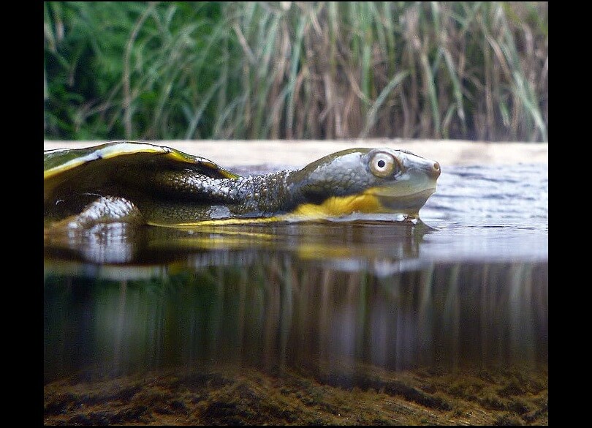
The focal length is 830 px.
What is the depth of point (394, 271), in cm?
25.3
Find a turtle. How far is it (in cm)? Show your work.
Location: (222, 188)
Endpoints: (44, 188), (435, 185)
Span in the image = √((435 − 44)² + (188 − 185)²) = 391 px
Real span ≈ 16.0 cm
Distance = focal length × real span / span in the image = 830 × 16.0 / 391 = 34.0 cm
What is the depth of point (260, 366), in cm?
27.5
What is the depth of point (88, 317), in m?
0.26
